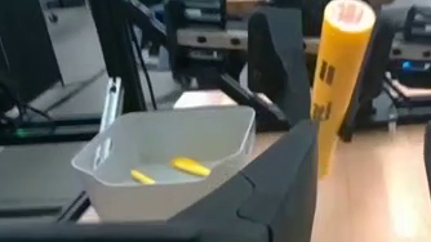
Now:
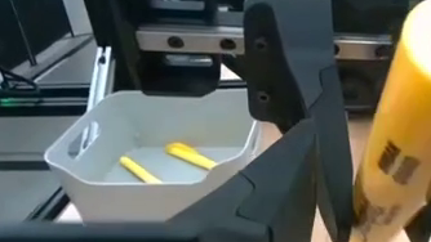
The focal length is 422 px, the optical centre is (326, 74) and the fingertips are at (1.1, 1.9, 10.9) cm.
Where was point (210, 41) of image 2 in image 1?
[224, 39]
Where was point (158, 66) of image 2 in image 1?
[184, 59]
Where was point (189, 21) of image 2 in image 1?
[210, 26]
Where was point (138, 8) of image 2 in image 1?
[177, 17]
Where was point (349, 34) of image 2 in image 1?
[312, 36]
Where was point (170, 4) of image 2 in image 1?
[197, 17]
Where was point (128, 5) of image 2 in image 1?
[172, 14]
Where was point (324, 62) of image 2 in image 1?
[296, 48]
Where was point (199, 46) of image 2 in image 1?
[217, 43]
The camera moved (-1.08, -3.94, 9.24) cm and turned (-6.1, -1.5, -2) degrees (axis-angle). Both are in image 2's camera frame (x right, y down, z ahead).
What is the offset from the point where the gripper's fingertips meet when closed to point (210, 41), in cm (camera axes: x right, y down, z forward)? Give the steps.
In image 1: (224, 39)
Lens distortion: small
Corrected for the turn = (224, 39) rotated by (6.1, 1.5, 2) degrees = (236, -10)
Disparity in y = -10 - 41 = -51 px
Pixels from centre = -10 - 74 = -84 px
Depth = (focal length * move down - pixels from centre * move ahead) / disparity = (422 * (-3.94) - (-84) * 9.24) / (-51) = (-1662.68 - (-776.16)) / (-51) = -886.52 / (-51) = 17.4 cm
Right of the camera = (x - centre x) * depth / focal length = (210 - 326) * 17.4 / 422 = -4.8 cm
Down from the camera = (y - centre y) * depth / focal length = (41 - 74) * 17.4 / 422 = -1.4 cm
Offset = (right, down, depth) - fingertips = (-4.8, -1.4, 17.4) - (1.1, 1.9, 10.9) = (-5.9, -3.3, 6.5) cm
Between the fingers? no
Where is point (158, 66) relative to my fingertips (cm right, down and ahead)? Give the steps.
In image 1: (184, 59)
Lens distortion: small
Corrected for the turn = (184, 59) rotated by (6.1, 1.5, 2) degrees = (196, 9)
Disparity in y = 9 - 66 = -57 px
Pixels from centre = 9 - 74 = -65 px
Depth = (focal length * move down - pixels from centre * move ahead) / disparity = (422 * (-3.94) - (-65) * 9.24) / (-57) = (-1662.68 - (-600.6)) / (-57) = -1062.08 / (-57) = 18.6 cm
Right of the camera = (x - centre x) * depth / focal length = (158 - 326) * 18.6 / 422 = -7.4 cm
Down from the camera = (y - centre y) * depth / focal length = (66 - 74) * 18.6 / 422 = -0.4 cm
Offset = (right, down, depth) - fingertips = (-7.4, -0.4, 18.6) - (1.1, 1.9, 10.9) = (-8.5, -2.3, 7.7) cm
Between the fingers? no
